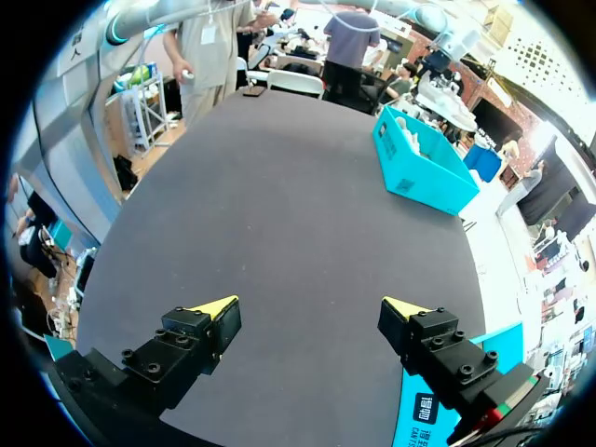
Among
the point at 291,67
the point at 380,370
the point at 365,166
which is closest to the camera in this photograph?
the point at 380,370

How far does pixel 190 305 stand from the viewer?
250 mm

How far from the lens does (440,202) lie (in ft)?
1.669

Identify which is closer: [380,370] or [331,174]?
[380,370]

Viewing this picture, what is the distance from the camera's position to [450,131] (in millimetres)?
3488

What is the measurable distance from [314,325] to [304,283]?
7.3 centimetres

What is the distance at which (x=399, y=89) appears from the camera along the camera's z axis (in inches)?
77.93

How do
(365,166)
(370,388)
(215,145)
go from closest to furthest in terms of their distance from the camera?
(370,388)
(215,145)
(365,166)

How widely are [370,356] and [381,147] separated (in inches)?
23.86

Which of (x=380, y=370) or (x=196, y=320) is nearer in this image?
(x=196, y=320)

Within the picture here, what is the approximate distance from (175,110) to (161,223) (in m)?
2.685

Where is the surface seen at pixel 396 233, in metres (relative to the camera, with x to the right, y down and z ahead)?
(0.201, 0.009, 0.431)

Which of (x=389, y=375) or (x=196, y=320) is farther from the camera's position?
(x=389, y=375)

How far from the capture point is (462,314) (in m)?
0.345

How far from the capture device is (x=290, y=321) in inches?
11.01

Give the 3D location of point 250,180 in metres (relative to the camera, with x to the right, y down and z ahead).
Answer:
(-0.135, -0.111, 0.420)

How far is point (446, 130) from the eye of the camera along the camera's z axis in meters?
3.571

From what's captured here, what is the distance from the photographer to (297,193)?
1.401 feet

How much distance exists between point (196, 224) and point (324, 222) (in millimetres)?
257

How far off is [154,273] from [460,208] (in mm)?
823

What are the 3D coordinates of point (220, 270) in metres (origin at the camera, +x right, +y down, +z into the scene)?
(-0.150, 0.069, 0.296)

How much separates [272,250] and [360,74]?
1.827 metres

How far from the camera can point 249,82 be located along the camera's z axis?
5.178 ft
